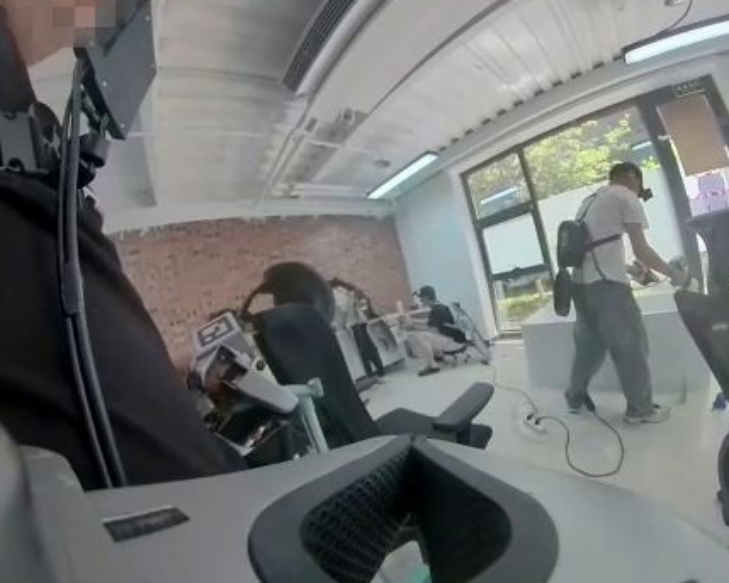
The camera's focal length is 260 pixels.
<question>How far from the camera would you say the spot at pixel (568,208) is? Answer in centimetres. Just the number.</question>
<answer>323.3</answer>
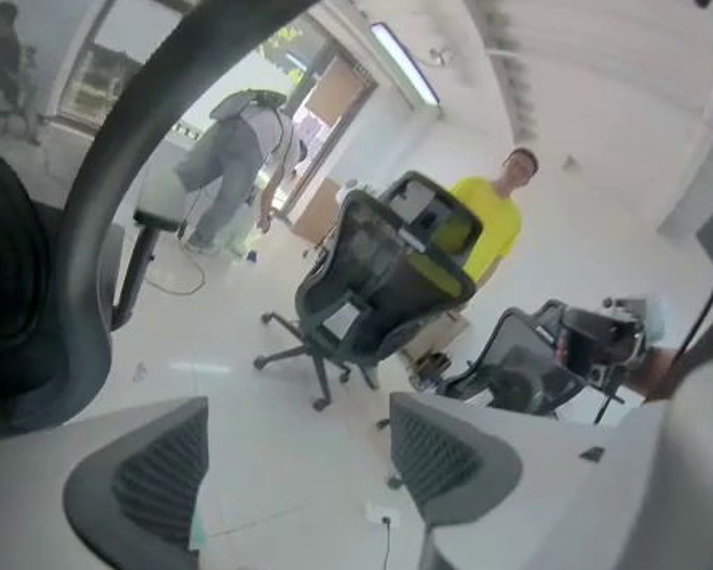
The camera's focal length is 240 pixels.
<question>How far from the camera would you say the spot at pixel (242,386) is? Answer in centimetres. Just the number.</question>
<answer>125.2</answer>
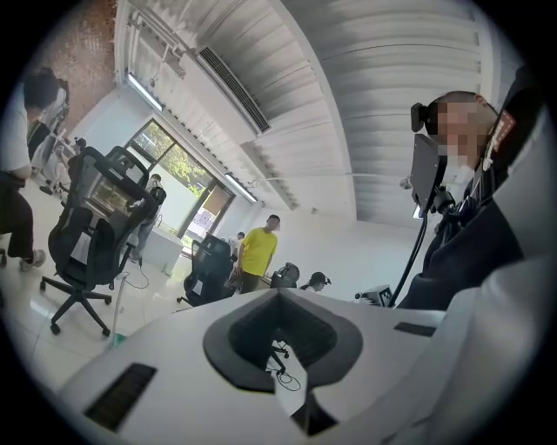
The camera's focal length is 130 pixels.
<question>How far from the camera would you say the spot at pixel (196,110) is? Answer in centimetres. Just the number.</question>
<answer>256.1</answer>
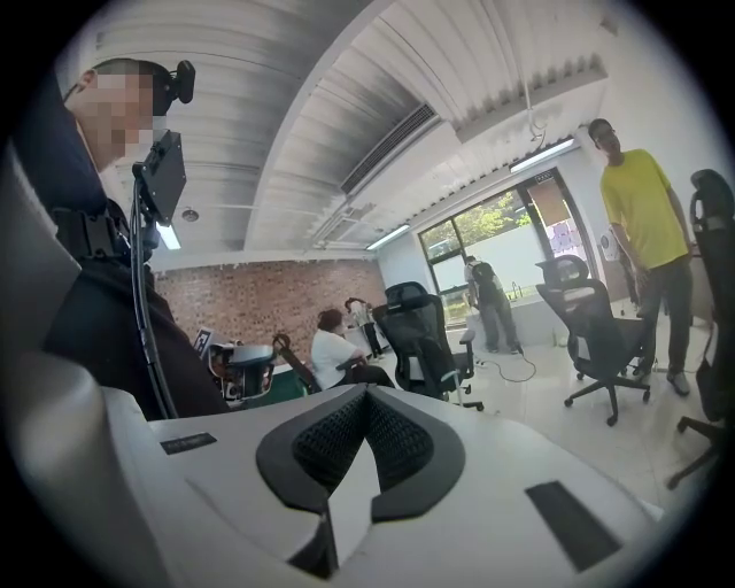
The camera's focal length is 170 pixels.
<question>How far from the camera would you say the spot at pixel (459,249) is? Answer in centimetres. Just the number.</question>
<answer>478.5</answer>
